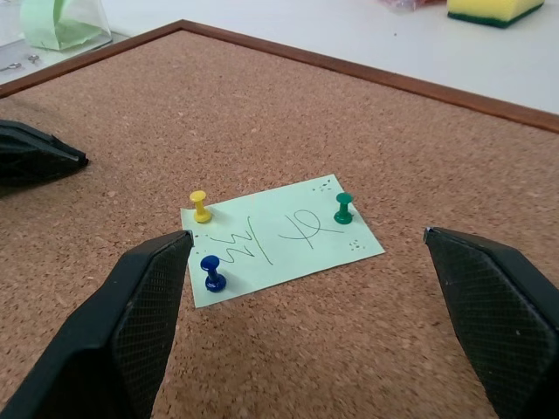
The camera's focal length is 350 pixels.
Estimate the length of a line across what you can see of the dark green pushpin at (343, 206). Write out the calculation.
Actual span ≈ 1.4 cm
Opposite edges: (343, 192), (343, 223)
Span in pixels = 223 - 192 = 31 px
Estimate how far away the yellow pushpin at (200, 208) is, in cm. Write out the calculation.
Actual span ≈ 1.4 cm
Opposite edges: (196, 190), (204, 222)
Span in pixels = √((204 - 196)² + (222 - 190)²) = 33 px
Depth = focal length · actual span / span in pixels = 350 · 1.4 / 33 = 14.8 cm
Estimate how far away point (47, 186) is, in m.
0.172
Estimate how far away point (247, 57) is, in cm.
27.8
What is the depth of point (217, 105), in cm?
22.4
